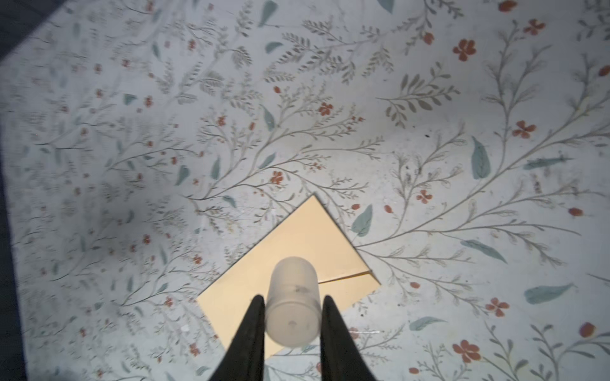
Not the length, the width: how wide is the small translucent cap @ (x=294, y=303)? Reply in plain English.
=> The width of the small translucent cap @ (x=294, y=303) is 21mm.
